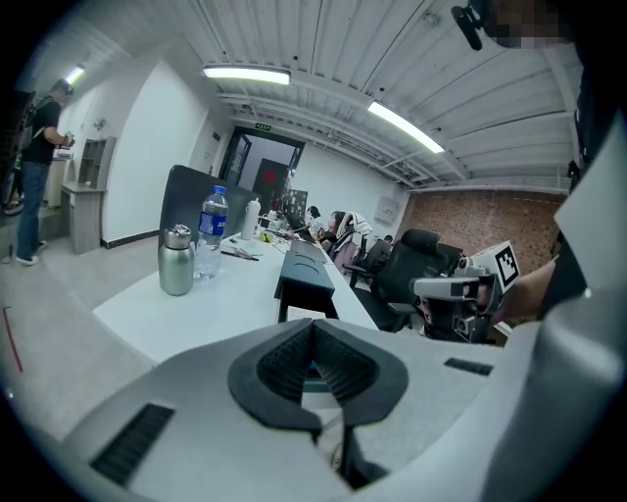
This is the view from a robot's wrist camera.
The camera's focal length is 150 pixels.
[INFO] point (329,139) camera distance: 2862 millimeters
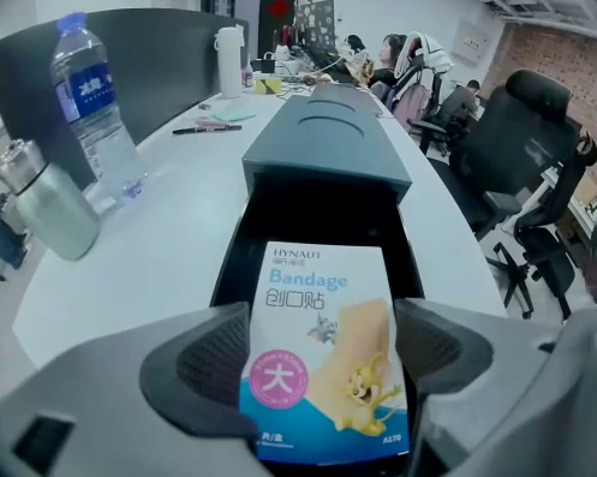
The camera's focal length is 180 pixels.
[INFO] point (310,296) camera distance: 100 millimeters
